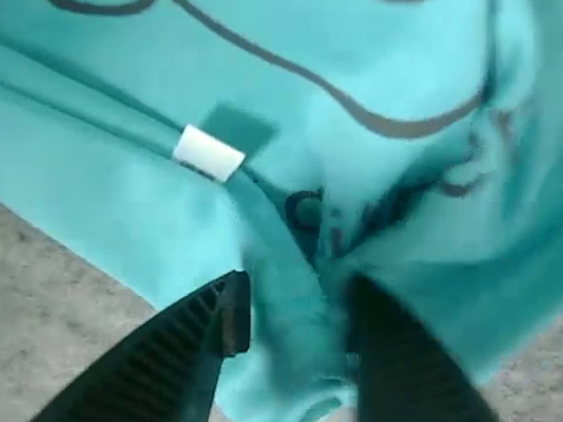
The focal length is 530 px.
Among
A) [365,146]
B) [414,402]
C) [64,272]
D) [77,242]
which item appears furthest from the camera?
[64,272]

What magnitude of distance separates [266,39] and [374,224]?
0.05 m

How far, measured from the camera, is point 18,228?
150 millimetres

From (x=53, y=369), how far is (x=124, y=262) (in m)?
0.07

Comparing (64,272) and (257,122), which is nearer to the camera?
(257,122)

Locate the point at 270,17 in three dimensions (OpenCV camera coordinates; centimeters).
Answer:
(-0.2, -3.9, 10.7)

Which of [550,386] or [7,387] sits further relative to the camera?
[7,387]

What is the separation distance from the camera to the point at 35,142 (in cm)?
12.3

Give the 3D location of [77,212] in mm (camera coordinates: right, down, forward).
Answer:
(-51, 0, 133)

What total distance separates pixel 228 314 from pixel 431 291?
50 mm

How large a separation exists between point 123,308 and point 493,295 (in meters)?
0.11

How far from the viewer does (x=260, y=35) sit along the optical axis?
0.11 meters

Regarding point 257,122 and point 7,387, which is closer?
point 257,122

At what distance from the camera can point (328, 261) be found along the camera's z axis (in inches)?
5.18

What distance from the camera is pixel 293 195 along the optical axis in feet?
0.42

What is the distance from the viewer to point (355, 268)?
0.13 m

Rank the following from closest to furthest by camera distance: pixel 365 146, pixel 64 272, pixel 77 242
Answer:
1. pixel 365 146
2. pixel 77 242
3. pixel 64 272

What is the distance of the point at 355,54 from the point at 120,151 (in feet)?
0.19

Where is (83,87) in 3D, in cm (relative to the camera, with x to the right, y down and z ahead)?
(-4.4, -2.7, 11.8)

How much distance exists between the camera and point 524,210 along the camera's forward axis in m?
0.12

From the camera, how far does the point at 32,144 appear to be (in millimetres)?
123

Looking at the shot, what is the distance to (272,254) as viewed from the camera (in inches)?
5.08

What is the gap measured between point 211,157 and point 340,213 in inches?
1.29
